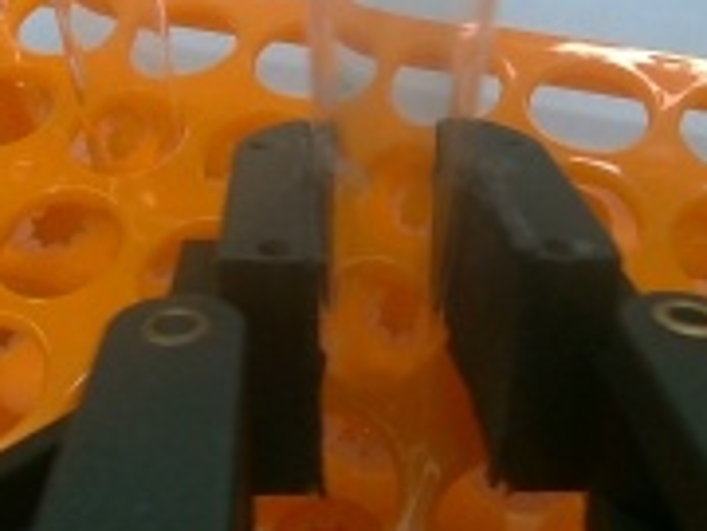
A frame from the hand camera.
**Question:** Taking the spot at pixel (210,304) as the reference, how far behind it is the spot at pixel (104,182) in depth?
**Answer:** about 4.9 cm

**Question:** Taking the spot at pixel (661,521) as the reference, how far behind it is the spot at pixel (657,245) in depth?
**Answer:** about 4.4 cm

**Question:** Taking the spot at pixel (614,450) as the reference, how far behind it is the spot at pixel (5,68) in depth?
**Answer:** about 6.3 cm

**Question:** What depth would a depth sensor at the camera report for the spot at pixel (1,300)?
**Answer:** about 11.2 cm

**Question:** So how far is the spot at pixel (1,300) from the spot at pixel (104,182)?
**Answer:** about 2.3 cm

